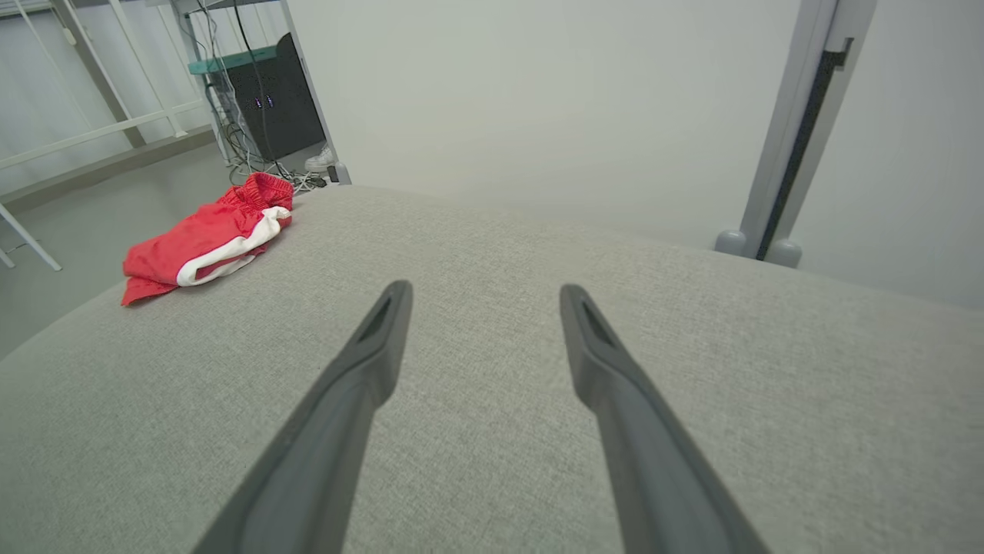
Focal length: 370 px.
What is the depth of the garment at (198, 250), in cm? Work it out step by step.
Real span ≈ 22.3 cm
Endpoints: (124, 295), (293, 193)
Apparent span = √((293 − 124)² + (295 − 193)²) = 197 px
Depth = focal length × real span / apparent span = 370 × 22.3 / 197 = 41.9 cm
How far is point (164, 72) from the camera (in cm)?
220.7
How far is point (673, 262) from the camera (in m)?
0.324
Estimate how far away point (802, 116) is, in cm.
45.6
